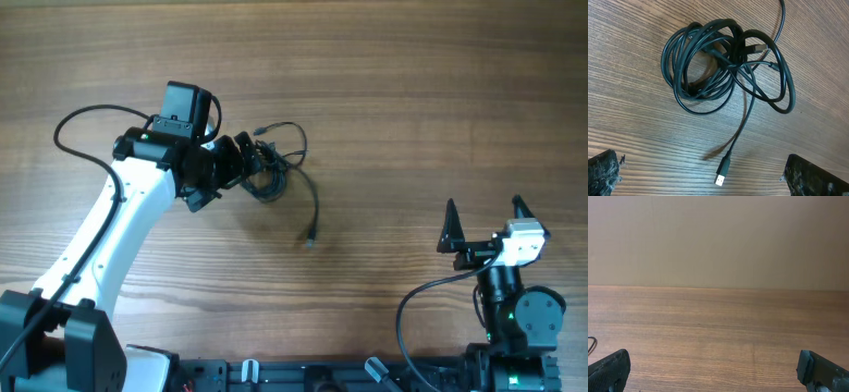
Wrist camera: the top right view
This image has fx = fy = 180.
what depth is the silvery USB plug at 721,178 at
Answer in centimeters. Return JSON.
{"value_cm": 24.9}

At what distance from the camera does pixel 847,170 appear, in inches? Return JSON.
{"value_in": 20.7}

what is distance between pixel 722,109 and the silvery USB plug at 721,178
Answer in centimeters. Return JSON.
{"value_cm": 9.8}

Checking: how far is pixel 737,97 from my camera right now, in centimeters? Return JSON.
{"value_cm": 24.5}

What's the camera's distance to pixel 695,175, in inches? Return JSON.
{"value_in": 10.3}

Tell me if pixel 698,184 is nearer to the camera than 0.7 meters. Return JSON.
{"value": true}

